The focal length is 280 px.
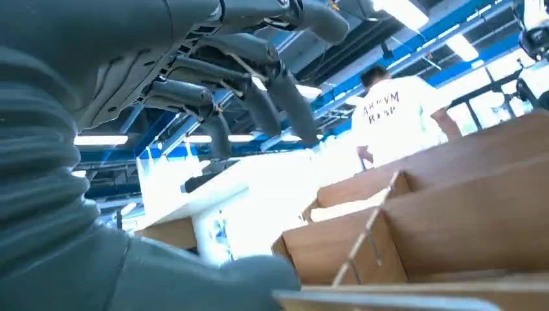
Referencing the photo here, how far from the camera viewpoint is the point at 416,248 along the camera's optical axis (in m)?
0.169

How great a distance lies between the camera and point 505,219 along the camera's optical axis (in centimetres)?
13.8

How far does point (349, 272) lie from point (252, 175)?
0.388m

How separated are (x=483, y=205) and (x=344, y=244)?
9.2 cm

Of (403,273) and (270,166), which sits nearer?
(403,273)

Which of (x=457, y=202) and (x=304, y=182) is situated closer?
(x=457, y=202)

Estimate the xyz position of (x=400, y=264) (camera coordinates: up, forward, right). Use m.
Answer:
(-0.066, 0.176, 0.076)

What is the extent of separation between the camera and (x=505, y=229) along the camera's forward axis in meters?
0.138

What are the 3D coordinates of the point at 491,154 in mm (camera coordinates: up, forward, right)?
(4, 170, 130)

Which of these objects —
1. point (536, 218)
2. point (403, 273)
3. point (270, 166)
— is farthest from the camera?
point (270, 166)

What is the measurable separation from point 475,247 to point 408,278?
0.046 meters

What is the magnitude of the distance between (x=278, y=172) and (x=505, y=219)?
435 millimetres

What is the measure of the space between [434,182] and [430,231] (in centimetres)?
5.0

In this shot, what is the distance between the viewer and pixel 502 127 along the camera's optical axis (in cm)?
16.5

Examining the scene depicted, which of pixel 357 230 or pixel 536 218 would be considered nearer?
pixel 536 218

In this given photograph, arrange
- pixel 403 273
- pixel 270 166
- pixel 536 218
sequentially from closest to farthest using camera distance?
pixel 536 218 < pixel 403 273 < pixel 270 166

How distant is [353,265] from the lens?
0.477 ft

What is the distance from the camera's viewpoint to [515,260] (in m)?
0.136

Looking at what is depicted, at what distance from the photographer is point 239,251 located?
2.737 ft

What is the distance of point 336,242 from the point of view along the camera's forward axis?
20.8 centimetres

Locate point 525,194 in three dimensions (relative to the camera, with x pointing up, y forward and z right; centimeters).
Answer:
(-1.6, 13.2, 11.7)

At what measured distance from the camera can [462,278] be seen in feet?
0.498
